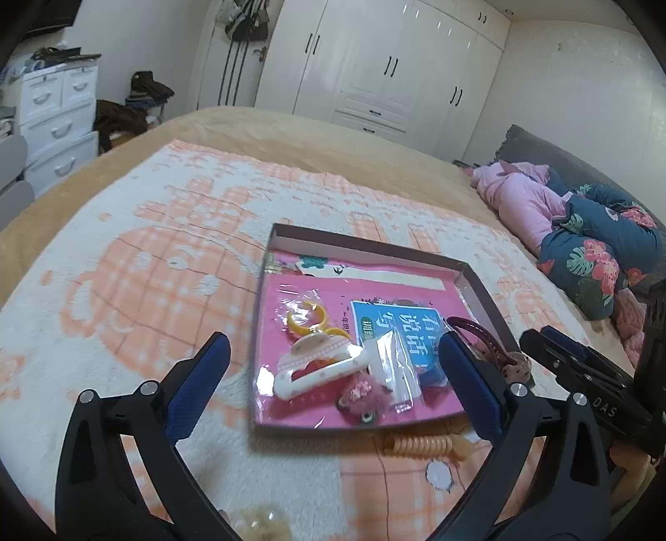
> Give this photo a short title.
Open Box of Trinkets on a Bed
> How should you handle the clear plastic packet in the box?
Pinch it lightly by an edge and lift slowly so nothing else gets dragged along.
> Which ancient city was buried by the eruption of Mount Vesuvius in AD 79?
Pompeii
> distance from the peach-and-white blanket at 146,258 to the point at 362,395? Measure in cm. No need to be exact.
26
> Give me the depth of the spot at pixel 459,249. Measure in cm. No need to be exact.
47
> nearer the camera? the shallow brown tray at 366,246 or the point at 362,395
point at 362,395
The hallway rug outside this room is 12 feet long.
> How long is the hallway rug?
12 feet
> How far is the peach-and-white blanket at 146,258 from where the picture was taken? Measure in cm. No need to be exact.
23
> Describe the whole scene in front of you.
An open, shallow box with a pink interior sits on a peach-and-white blanket on a bed, holding small items such as plastic packets and a blue card. My dark gripper arms reach in from the bottom and right. Behind the bed are white wardrobes and a white chest of drawers, with a pile of colourful fabric off to the right.
